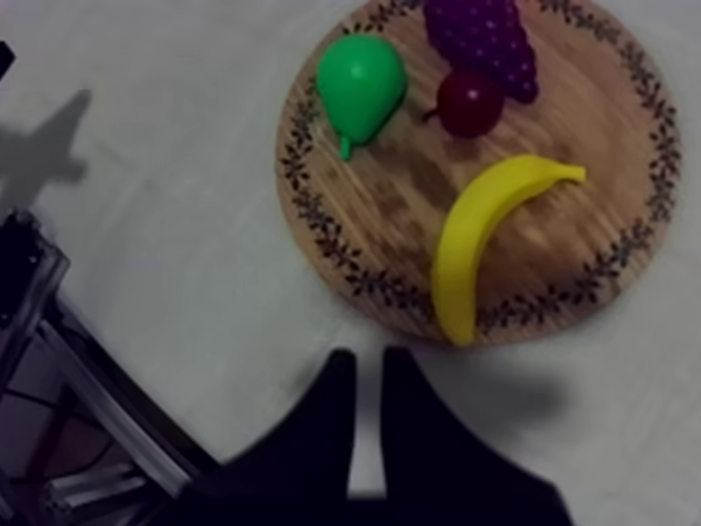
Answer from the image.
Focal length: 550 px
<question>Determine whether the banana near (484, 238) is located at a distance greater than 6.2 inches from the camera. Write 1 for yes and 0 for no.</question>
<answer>1</answer>
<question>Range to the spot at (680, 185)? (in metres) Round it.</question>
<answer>0.34</answer>
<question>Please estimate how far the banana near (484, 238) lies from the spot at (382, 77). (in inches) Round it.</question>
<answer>5</answer>
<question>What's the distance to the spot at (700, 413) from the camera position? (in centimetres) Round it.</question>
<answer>31</answer>
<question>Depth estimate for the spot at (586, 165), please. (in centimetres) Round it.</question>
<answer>36</answer>
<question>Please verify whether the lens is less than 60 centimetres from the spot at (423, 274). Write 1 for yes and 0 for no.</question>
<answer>1</answer>
